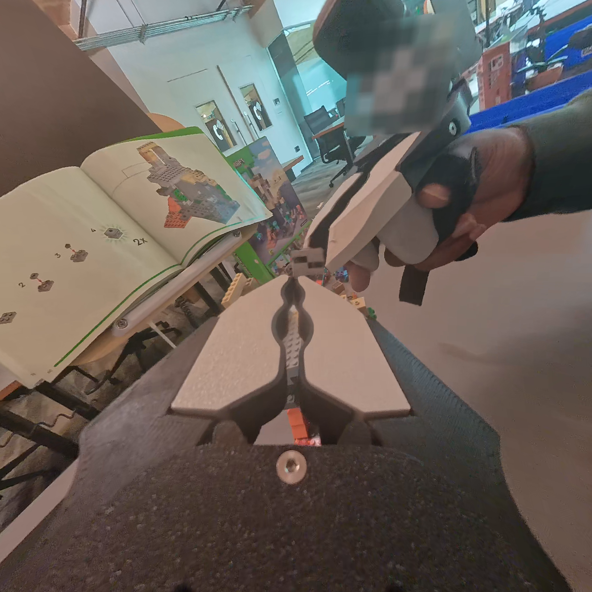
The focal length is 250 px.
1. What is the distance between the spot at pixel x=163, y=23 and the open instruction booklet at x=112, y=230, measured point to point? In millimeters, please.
5231 millimeters
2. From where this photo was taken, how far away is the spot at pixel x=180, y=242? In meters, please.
0.324 meters
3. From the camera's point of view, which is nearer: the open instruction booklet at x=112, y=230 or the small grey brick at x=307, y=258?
The small grey brick
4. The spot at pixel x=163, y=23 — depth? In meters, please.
3.515 meters
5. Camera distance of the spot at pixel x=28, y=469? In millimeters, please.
1721 millimeters
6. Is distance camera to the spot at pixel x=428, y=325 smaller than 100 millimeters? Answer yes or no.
No
